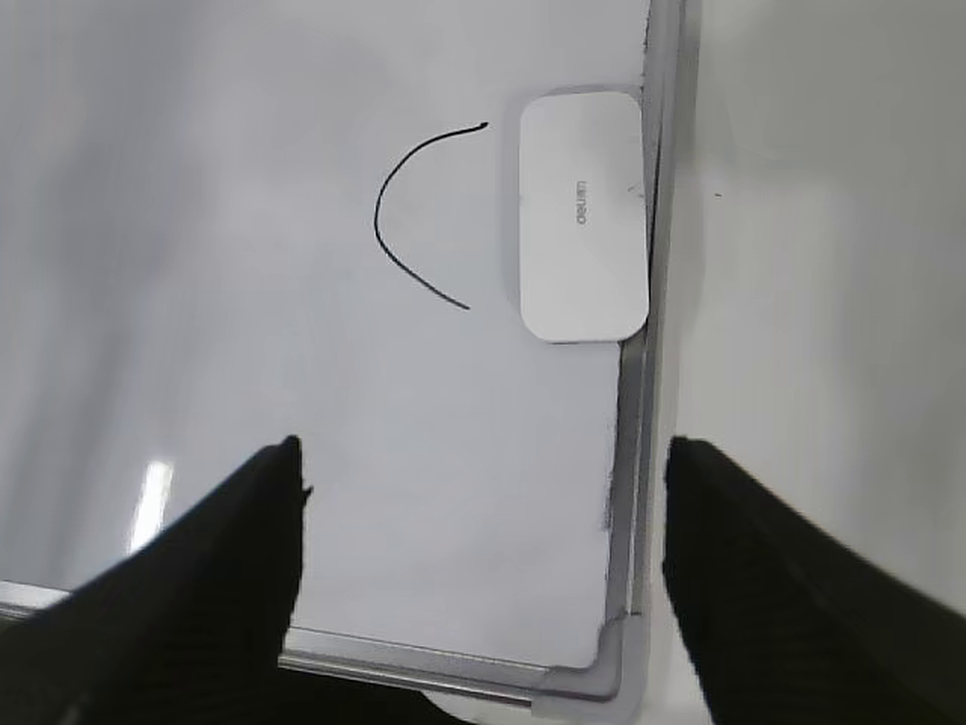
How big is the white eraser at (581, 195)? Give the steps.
Physical size: about 13.0 cm
Edge pixels: (579, 94), (586, 340)
Size in the image = sqrt((586 - 579)^2 + (340 - 94)^2) = 246 px
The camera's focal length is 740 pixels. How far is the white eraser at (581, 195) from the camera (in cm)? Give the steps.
Depth = focal length * physical size / size in the image = 740 * 13.0 / 246 = 39.1 cm
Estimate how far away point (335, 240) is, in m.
0.412
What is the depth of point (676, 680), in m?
0.344
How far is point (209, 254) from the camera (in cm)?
42.2
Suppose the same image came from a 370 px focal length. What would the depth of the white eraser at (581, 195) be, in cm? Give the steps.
Depth = focal length * physical size / size in the image = 370 * 13.0 / 246 = 19.6 cm
